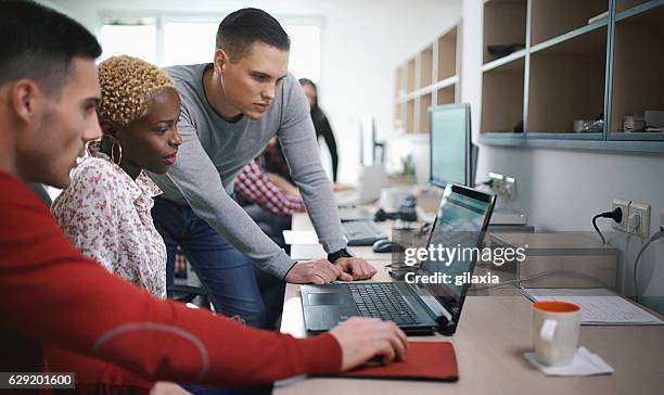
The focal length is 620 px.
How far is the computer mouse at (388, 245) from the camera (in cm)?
202.1
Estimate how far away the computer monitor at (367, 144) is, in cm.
446.9
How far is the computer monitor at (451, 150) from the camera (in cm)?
243.8
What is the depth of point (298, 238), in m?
2.252
